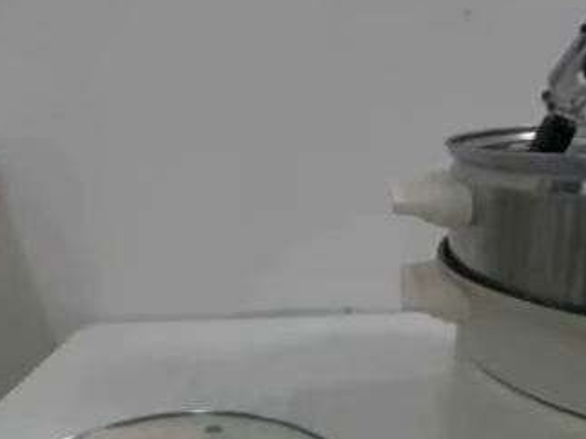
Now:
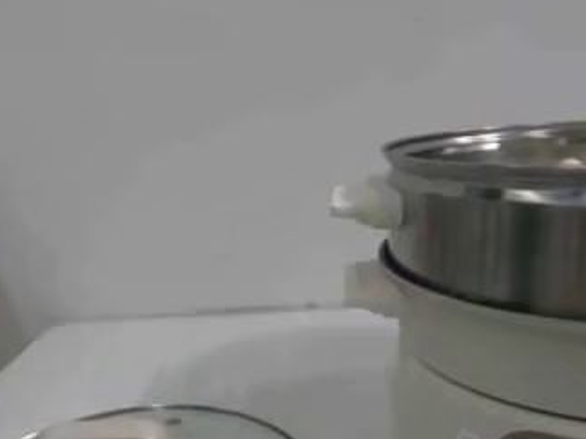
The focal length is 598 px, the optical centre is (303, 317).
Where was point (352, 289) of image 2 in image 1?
[410, 291]
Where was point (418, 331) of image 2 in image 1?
[482, 337]
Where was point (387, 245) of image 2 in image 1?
[447, 244]
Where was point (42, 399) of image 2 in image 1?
[75, 402]
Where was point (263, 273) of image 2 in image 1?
[301, 275]
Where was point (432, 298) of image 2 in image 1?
[506, 303]
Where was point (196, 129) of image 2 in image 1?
[236, 126]
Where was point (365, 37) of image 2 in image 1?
[413, 31]
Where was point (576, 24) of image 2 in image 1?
out of view
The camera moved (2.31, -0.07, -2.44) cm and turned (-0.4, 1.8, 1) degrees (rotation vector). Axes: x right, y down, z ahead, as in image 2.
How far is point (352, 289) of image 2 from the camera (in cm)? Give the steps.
Same point in image 1: (410, 291)
Lens distortion: small
With the camera's turn undone = (410, 291) rotated by (0.4, -1.8, -1) degrees = (390, 285)
Shift in x = 390 - 352 = 38 px
Pixels from centre = 390 - 303 = 87 px
Depth = (focal length × move right - pixels from centre × move ahead) / shift = (598 × 2.31 - 87 × (-2.44)) / 38 = (1381.38 - (-212.28)) / 38 = 1593.66 / 38 = 41.9 cm
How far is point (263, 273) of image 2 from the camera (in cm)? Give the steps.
Same point in image 1: (301, 275)
Lens distortion: small
With the camera's turn undone = (301, 275) rotated by (0.4, -1.8, -1) degrees = (281, 271)
Shift in x = 281 - 263 = 18 px
Pixels from centre = 281 - 303 = -22 px
Depth = (focal length × move right - pixels from centre × move ahead) / shift = (598 × 2.31 - (-22) × (-2.44)) / 18 = (1381.38 - 53.68) / 18 = 1327.7 / 18 = 73.8 cm
